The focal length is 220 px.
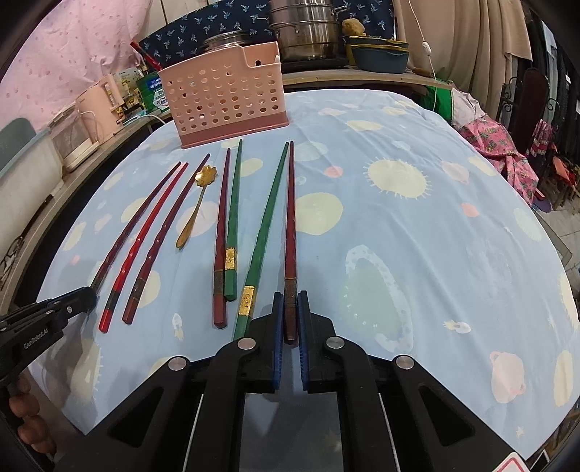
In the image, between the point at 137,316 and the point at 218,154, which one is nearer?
the point at 137,316

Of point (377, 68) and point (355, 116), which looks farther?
point (377, 68)

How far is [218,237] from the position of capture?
171 millimetres

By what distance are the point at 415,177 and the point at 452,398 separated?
20.0 centimetres

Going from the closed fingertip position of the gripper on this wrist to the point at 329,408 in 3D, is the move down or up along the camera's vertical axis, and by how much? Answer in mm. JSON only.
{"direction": "down", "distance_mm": 44}

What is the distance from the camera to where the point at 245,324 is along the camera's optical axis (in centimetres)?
12.1

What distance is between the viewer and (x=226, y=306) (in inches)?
5.26

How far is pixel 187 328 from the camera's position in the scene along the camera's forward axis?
4.95 inches

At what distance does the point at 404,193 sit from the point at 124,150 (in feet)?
2.462

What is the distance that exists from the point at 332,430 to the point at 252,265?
0.113 m

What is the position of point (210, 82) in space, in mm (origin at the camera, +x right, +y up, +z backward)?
(-117, 231, -246)

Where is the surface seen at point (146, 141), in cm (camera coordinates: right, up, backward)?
(-35.6, 25.3, -42.6)

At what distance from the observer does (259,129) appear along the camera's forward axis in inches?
12.27

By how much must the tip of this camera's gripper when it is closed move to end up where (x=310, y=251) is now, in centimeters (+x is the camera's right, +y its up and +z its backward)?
(1.2, 3.2, -2.4)

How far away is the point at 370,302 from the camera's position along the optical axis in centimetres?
12.3

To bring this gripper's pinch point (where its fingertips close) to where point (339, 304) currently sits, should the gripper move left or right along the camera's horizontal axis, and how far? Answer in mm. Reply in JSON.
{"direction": "right", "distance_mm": 27}

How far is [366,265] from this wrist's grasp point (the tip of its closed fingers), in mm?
53

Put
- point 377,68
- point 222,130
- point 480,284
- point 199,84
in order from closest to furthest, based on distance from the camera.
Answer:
1. point 480,284
2. point 199,84
3. point 222,130
4. point 377,68

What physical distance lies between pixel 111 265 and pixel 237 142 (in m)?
0.229

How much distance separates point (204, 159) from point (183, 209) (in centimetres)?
10.0

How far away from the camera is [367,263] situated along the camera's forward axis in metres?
0.140

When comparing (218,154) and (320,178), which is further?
(218,154)

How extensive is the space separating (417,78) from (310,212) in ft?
2.514

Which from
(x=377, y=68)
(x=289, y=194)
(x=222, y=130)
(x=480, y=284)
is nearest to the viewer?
(x=480, y=284)

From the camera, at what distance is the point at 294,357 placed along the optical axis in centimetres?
10.9

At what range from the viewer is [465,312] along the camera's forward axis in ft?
0.344

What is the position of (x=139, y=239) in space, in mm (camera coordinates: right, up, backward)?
(-151, 5, -187)
